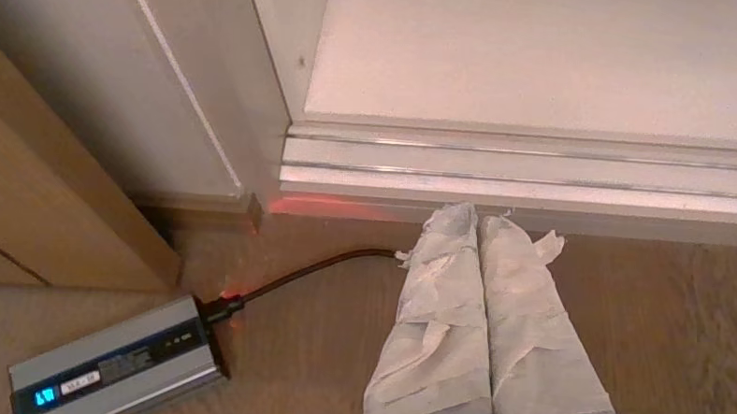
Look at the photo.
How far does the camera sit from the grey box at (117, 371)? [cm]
68.8 cm
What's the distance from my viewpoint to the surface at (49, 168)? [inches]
20.7 in
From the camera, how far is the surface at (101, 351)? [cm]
70.2 cm
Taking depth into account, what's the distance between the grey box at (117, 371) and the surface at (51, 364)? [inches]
3.0 in
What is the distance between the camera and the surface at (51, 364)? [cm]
69.9 cm
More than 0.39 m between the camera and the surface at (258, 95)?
yes
